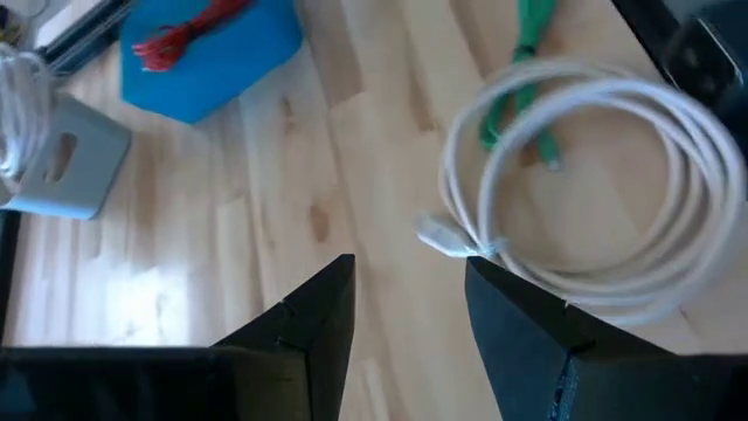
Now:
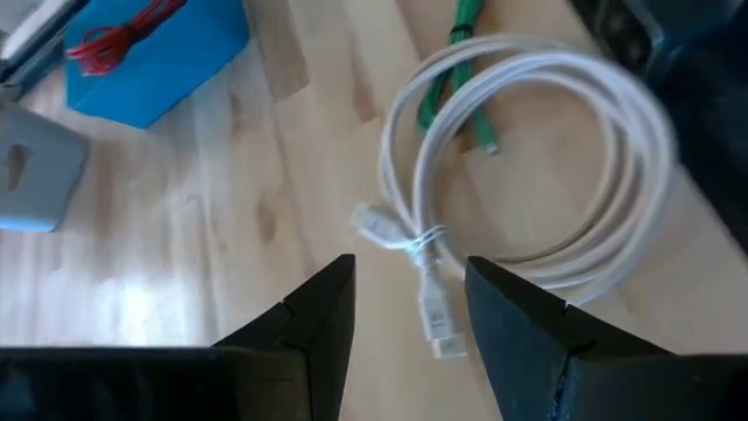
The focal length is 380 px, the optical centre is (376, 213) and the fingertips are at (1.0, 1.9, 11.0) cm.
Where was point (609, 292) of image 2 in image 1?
[671, 314]
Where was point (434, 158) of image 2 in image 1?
[499, 175]
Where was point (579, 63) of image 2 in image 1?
[646, 91]
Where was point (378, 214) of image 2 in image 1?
[439, 223]
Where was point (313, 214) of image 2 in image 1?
[369, 218]
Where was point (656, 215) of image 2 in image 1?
[726, 241]
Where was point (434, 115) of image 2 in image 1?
[498, 132]
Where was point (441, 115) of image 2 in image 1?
[508, 135]
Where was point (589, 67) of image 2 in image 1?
[657, 95]
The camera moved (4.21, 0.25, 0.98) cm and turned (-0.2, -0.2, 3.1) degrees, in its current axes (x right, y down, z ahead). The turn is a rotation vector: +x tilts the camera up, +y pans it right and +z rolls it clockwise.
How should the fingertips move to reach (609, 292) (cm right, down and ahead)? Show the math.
In image 1: (671, 314)
Lens distortion: small
With the camera's turn undone = (671, 314) rotated by (0.2, 0.2, -3.1) degrees = (678, 297)
Disparity in x = 678 - 609 = 69 px
Pixels from centre = 678 - 376 = 302 px
Depth = (focal length * move right - pixels from centre * move ahead) / disparity = (380 * 4.21 - 302 * 0.98) / 69 = (1599.8 - 295.96) / 69 = 1303.84 / 69 = 18.9 cm
Right of the camera: about 11.8 cm
Down from the camera: about 4.0 cm
Offset = (right, down, depth) - fingertips = (11.8, 4.0, 18.9) - (1.0, 1.9, 11.0) = (10.8, 2.1, 7.9) cm
Is that point where the fingertips would close? no
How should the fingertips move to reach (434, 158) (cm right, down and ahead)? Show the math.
In image 1: (499, 175)
Lens distortion: small
With the camera's turn undone = (499, 175) rotated by (0.2, 0.2, -3.1) degrees = (498, 167)
Disparity in x = 498 - 434 = 64 px
Pixels from centre = 498 - 376 = 122 px
Depth = (focal length * move right - pixels from centre * move ahead) / disparity = (380 * 4.21 - 122 * 0.98) / 64 = (1599.8 - 119.56) / 64 = 1480.24 / 64 = 23.1 cm
Right of the camera = (x - centre x) * depth / focal length = (434 - 376) * 23.1 / 380 = 3.5 cm
Down from the camera = (y - centre y) * depth / focal length = (158 - 213) * 23.1 / 380 = -3.3 cm
Offset = (right, down, depth) - fingertips = (3.5, -3.3, 23.1) - (1.0, 1.9, 11.0) = (2.5, -5.2, 12.1) cm
Is that point where the fingertips would close? no
